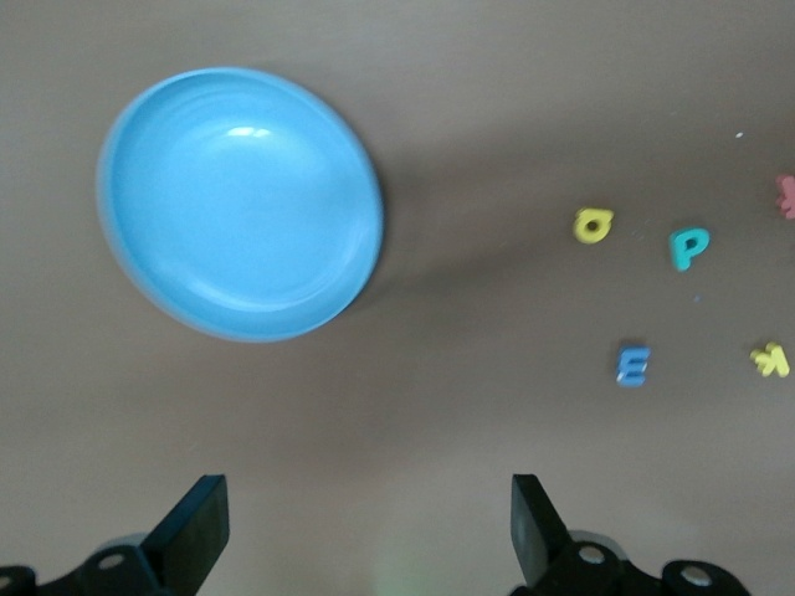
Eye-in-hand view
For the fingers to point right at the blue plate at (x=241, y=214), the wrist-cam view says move up.
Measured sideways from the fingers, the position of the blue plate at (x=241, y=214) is 11.1 cm left.
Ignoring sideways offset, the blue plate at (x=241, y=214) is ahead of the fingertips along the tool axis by 21.1 cm.
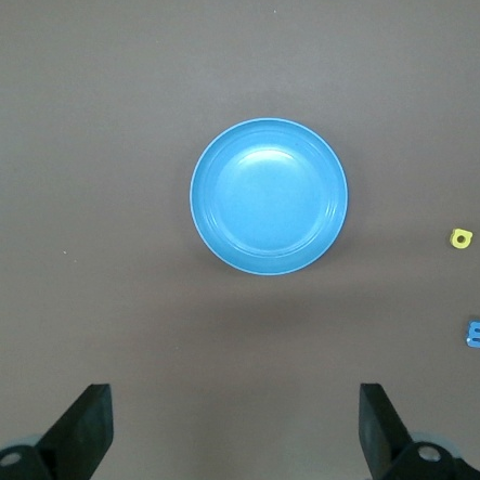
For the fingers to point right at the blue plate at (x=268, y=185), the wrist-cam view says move up.
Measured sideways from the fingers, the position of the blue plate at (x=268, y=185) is 1.6 cm right.
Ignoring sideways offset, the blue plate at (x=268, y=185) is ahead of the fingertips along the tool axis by 38.8 cm.
